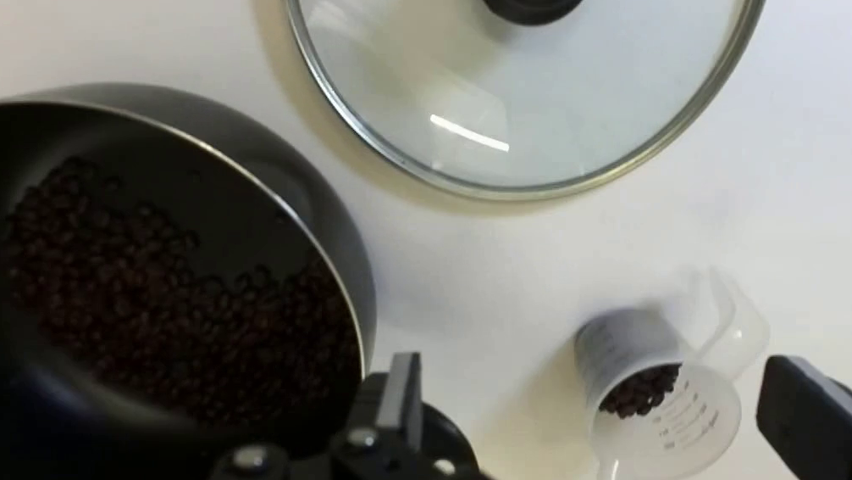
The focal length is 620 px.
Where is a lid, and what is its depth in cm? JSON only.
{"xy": [514, 110], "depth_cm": 35.0}
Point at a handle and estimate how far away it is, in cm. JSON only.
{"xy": [736, 343], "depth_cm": 42.0}
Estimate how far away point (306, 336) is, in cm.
39.1
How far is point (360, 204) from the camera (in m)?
0.37
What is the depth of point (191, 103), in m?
0.28
